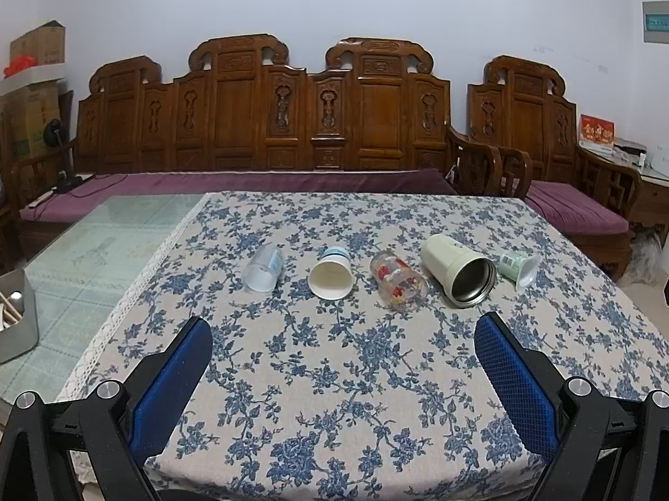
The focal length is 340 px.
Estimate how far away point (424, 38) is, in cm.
146.4
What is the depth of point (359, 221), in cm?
81.4
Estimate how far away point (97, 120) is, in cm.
149.6
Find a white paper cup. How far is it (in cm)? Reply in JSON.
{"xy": [331, 280], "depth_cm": 52.8}
